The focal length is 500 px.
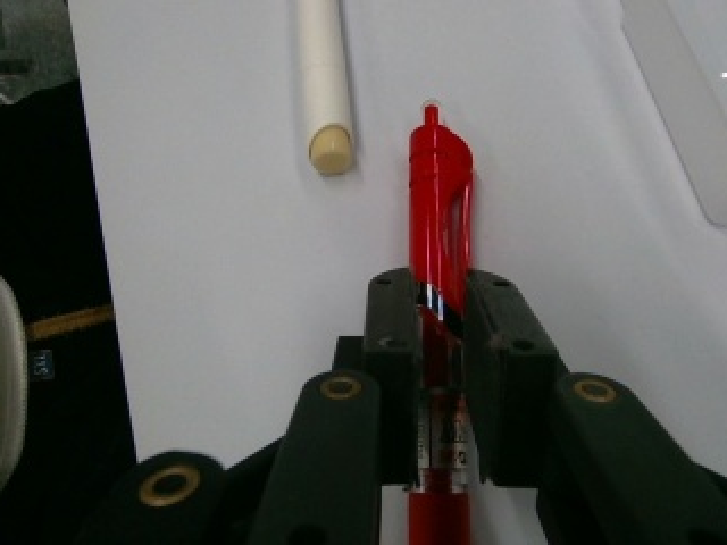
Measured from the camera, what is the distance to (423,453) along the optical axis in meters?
0.084

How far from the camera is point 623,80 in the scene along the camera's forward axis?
0.452ft

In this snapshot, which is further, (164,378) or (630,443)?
(164,378)

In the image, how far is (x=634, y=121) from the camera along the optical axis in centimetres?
13.2

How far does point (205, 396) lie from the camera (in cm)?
11.5

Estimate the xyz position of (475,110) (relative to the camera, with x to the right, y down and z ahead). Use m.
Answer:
(0.032, -0.046, 0.139)

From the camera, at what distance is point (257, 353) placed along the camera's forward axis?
118 mm

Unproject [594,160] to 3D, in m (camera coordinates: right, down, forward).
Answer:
(0.062, -0.030, 0.128)

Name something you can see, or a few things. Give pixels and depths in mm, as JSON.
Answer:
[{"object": "slim red plastic pen", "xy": [441, 214], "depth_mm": 96}]

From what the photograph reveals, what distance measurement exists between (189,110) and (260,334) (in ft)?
0.247

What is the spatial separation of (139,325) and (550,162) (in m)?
0.113

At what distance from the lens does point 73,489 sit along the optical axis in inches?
8.97

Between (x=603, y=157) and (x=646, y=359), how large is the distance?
2.16 inches

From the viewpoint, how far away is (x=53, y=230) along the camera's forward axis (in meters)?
0.270

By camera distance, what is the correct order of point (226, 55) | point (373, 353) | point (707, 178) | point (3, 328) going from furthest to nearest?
1. point (3, 328)
2. point (226, 55)
3. point (707, 178)
4. point (373, 353)

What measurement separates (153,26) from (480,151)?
0.383ft

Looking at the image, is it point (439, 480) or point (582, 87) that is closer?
point (439, 480)

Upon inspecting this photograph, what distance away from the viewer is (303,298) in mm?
122
